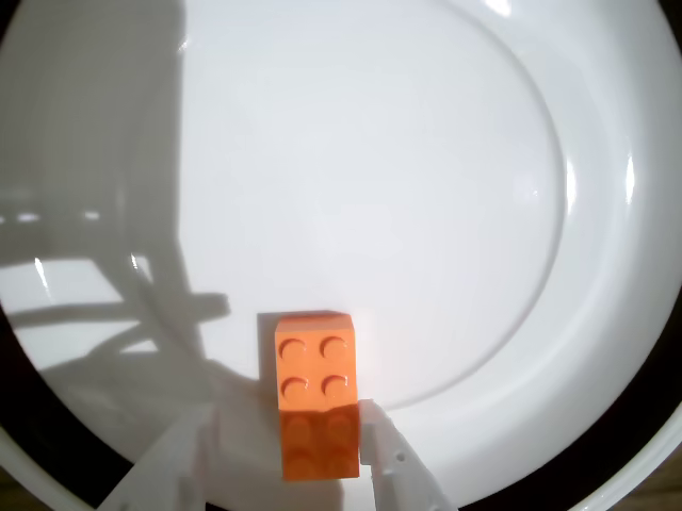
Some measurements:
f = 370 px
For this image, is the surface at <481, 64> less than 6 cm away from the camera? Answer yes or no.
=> No
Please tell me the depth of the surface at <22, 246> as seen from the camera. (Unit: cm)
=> 9.2 cm, roughly.
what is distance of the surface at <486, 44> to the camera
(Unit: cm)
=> 9.3 cm or so.
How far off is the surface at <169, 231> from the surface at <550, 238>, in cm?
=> 10.3 cm or so.
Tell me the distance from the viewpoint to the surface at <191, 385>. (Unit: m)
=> Estimated at 0.106 m.
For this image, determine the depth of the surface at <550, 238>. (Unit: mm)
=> 100 mm or so.
